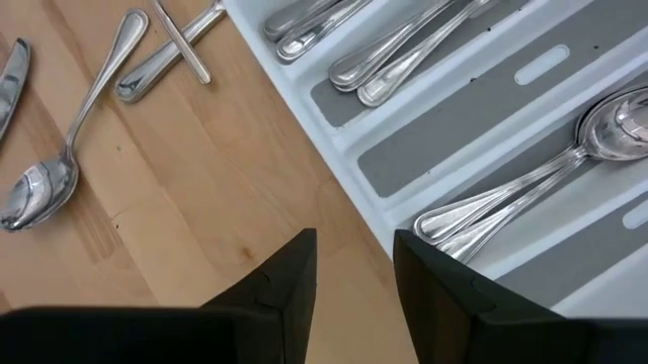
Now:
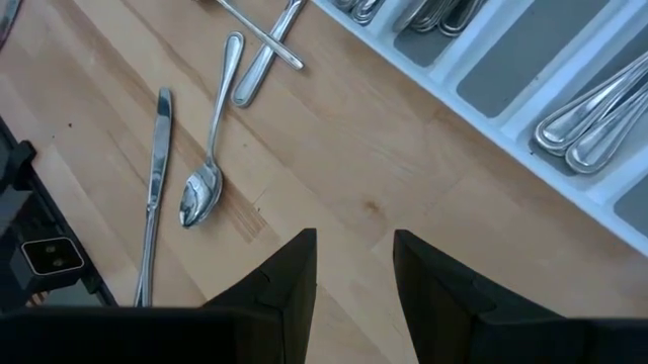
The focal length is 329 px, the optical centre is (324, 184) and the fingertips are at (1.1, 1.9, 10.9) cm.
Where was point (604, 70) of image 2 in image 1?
[482, 183]
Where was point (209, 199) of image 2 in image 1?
[51, 201]
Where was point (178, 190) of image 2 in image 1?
[9, 180]
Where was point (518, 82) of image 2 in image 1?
[415, 170]
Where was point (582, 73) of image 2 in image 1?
[464, 182]
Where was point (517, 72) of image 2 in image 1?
[417, 160]
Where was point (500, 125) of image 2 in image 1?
[388, 208]
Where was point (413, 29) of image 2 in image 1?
[333, 85]
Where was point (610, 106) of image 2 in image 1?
[477, 217]
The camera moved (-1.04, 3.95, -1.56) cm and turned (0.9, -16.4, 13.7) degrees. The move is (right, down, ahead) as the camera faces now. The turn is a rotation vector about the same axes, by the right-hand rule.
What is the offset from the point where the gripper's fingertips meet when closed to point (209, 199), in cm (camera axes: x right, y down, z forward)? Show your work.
Same point in image 1: (51, 201)
Lens distortion: small
Corrected for the turn = (51, 201) rotated by (-0.9, 16.4, -13.7) degrees = (191, 247)
Disparity in y = 247 - 199 = 48 px
Pixels from centre = 247 - 184 = 63 px
Depth = (focal length * move down - pixels from centre * move ahead) / disparity = (329 * 3.95 - 63 * (-1.56)) / 48 = (1299.55 - (-98.28)) / 48 = 1397.83 / 48 = 29.1 cm
Right of the camera = (x - centre x) * depth / focal length = (209 - 324) * 29.1 / 329 = -10.2 cm
Down from the camera = (y - centre y) * depth / focal length = (199 - 184) * 29.1 / 329 = 1.3 cm
From the fingertips = (right, down, depth) - fingertips = (-10.2, 1.3, 29.1) - (1.1, 1.9, 10.9) = (-11.3, -0.6, 18.2) cm
Between the fingers? no
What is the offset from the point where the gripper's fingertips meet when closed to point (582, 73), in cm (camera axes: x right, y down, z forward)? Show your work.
Same point in image 1: (464, 182)
Lens distortion: small
Corrected for the turn = (464, 182) rotated by (-0.9, 16.4, -13.7) degrees = (588, 135)
Disparity in y = 135 - 73 = 62 px
Pixels from centre = 135 - 184 = -49 px
Depth = (focal length * move down - pixels from centre * move ahead) / disparity = (329 * 3.95 - (-49) * (-1.56)) / 62 = (1299.55 - 76.44) / 62 = 1223.11 / 62 = 19.7 cm
Right of the camera: about 15.7 cm
Down from the camera: about -6.8 cm
From the fingertips = (right, down, depth) - fingertips = (15.7, -6.8, 19.7) - (1.1, 1.9, 10.9) = (14.6, -8.7, 8.8) cm
Between the fingers? no
